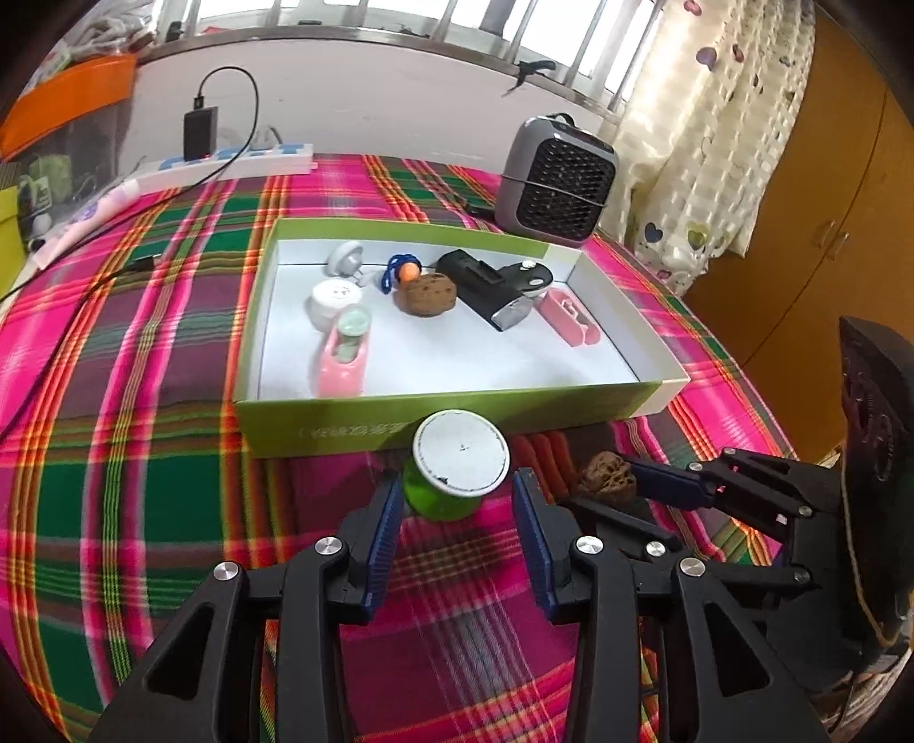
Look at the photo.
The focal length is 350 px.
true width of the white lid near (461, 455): 34 millimeters.
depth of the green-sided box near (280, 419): 107 millimeters.
